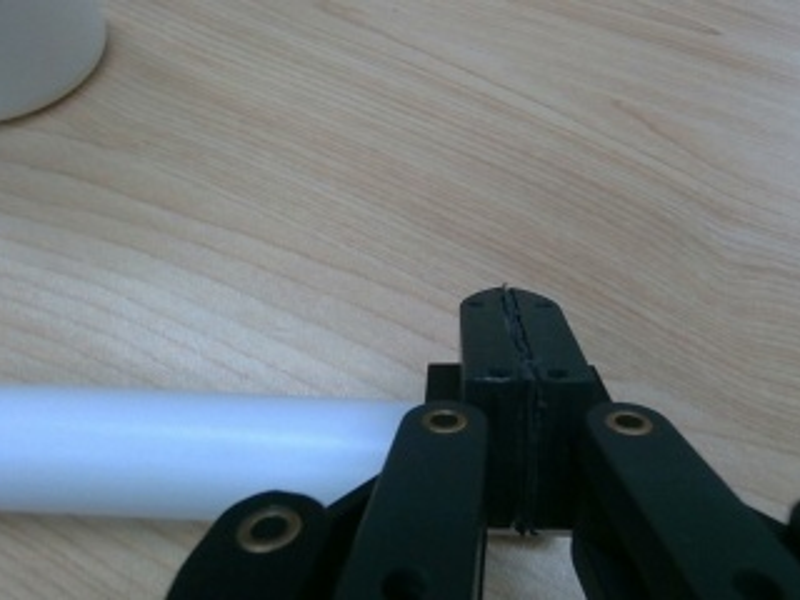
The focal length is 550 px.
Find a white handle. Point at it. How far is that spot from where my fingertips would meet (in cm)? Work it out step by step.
Where the fingertips would meet: at (502, 331), depth ≈ 11.2 cm
White handle: at (156, 456), depth ≈ 10.3 cm
Ahead = object depth − fingertip depth = 10.3 − 11.2 = -0.9 cm
Right of the fingertips ≈ -6.7 cm
Down from the fingertips ≈ 2.4 cm
Distance = √(ahead² + right² + down²) = √((-0.9)² + (-6.7)² + 2.4²) = 7.2 cm
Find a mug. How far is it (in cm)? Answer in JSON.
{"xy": [16, 48], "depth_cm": 15.4}
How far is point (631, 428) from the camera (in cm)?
7.0
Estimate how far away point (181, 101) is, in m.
0.17
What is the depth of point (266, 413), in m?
0.10
